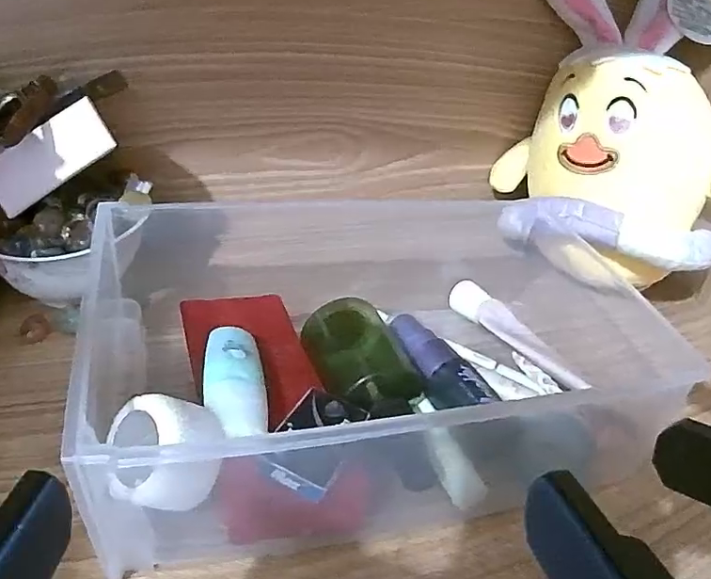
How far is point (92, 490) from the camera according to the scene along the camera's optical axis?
15.1 centimetres

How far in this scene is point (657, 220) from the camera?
1.126 ft

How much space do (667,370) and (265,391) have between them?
187mm

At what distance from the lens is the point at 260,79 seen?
0.368 meters

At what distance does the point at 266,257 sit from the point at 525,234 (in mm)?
163

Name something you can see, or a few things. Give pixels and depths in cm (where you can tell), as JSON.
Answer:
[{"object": "white tape roll", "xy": [159, 452], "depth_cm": 15.3}, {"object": "green bottle", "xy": [356, 348], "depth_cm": 26.2}, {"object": "purple spray bottle", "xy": [441, 367], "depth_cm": 26.4}, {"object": "clear plastic box", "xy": [319, 207]}, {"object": "yellow plush chick", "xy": [629, 160], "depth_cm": 34.7}, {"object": "pale blue tube", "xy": [239, 381], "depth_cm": 22.0}]

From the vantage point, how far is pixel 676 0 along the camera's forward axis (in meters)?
0.358

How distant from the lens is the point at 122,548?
0.177m

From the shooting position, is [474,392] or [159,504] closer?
[159,504]

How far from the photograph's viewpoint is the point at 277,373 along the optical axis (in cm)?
25.2

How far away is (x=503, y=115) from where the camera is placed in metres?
0.452

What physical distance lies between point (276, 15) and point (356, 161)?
0.417 ft

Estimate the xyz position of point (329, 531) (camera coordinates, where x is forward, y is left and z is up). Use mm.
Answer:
(207, 9, -92)

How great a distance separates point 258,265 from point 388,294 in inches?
3.34

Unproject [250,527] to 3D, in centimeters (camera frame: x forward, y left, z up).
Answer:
(19.0, 3.6, -8.4)

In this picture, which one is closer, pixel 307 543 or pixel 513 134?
pixel 307 543

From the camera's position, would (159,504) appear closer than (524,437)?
Yes

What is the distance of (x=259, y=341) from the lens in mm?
270
